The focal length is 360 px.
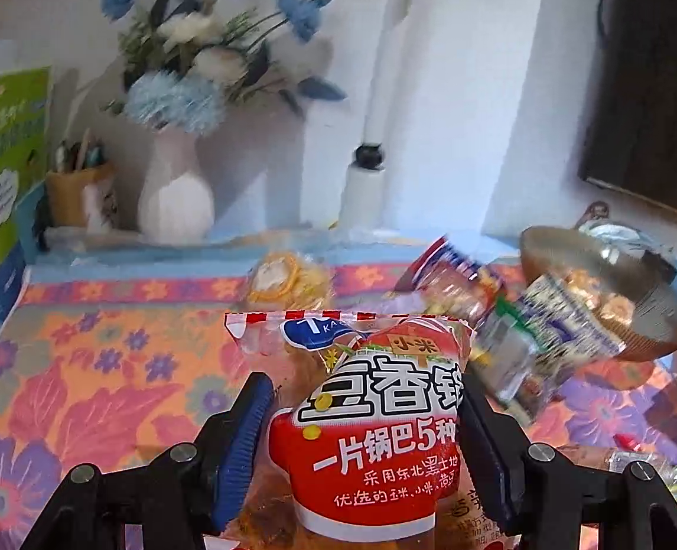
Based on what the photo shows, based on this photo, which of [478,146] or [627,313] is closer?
[627,313]

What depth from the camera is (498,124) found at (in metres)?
0.50

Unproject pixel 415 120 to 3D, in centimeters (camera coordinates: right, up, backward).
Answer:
(10.7, 21.9, -47.5)

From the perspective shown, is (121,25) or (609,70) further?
(609,70)

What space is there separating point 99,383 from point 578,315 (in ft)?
1.37

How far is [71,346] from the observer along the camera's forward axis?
0.840ft

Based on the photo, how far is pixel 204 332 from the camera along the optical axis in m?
0.31

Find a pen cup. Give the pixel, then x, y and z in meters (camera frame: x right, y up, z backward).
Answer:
(75, 195), at (-0.296, 0.092, -0.324)

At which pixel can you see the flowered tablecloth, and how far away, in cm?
(75, 402), 21.3 cm

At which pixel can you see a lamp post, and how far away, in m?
(383, 94), 0.384 m

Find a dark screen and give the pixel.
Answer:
(660, 106)

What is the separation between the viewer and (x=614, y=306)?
36.7 centimetres

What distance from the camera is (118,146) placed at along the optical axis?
0.38 m

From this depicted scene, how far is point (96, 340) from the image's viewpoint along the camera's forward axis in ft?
0.88

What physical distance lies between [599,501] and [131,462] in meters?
0.25

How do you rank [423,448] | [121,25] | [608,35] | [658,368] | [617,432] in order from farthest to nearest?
1. [608,35]
2. [658,368]
3. [121,25]
4. [617,432]
5. [423,448]

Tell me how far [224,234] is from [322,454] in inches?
18.02

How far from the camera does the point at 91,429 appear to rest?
19.8cm

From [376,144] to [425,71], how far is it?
0.15 metres

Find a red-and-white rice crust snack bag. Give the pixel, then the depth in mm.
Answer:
(371, 437), 86 mm

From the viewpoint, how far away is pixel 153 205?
1.176ft

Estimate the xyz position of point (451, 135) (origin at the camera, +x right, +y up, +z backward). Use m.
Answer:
(0.168, 0.211, -0.499)
